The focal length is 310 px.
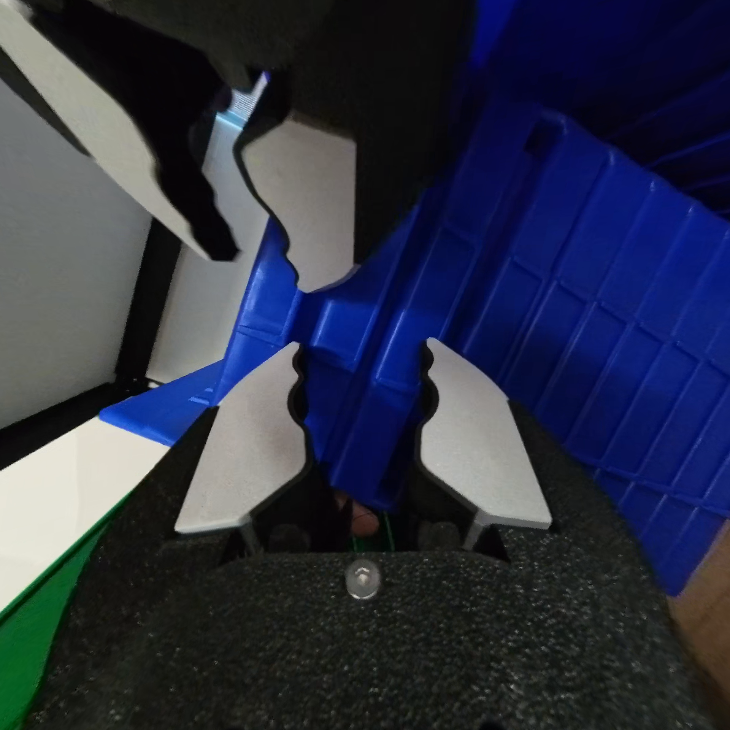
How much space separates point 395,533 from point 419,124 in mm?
176

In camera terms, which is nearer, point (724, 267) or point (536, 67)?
point (536, 67)

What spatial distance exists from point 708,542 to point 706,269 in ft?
0.550

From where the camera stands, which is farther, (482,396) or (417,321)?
(417,321)

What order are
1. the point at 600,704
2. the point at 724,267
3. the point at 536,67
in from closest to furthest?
the point at 600,704
the point at 536,67
the point at 724,267

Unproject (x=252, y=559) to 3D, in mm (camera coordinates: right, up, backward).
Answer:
(-19, -33, -52)

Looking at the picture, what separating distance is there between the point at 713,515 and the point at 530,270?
19.7cm

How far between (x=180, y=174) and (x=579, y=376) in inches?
7.61

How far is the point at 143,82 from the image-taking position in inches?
2.48

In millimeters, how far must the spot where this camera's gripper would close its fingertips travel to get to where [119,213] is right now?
579

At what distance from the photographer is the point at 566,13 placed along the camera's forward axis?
0.107 metres

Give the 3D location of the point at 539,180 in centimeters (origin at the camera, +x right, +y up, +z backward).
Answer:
(8.1, 8.6, -14.2)

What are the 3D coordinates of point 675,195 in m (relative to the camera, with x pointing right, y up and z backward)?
(0.154, 0.084, -0.152)

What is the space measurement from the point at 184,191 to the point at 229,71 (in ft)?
0.185

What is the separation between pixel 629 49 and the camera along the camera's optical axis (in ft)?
0.364

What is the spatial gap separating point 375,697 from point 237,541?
0.119 feet

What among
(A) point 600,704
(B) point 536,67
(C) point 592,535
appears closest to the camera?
(A) point 600,704

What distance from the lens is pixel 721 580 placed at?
0.200 meters

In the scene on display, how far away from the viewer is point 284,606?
0.047 m

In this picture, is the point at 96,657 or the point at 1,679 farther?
the point at 1,679

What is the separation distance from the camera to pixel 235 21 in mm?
39

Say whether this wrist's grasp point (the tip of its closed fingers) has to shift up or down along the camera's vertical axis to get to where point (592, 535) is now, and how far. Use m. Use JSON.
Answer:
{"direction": "down", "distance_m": 0.041}

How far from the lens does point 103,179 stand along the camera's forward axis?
44.3cm

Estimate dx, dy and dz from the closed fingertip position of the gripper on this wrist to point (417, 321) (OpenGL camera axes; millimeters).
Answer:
(25, 13, -3)

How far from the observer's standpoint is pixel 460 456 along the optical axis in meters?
0.075

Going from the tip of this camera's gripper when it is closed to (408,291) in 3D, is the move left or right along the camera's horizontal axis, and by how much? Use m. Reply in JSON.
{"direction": "right", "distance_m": 0.020}

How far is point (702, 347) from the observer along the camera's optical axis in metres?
0.169
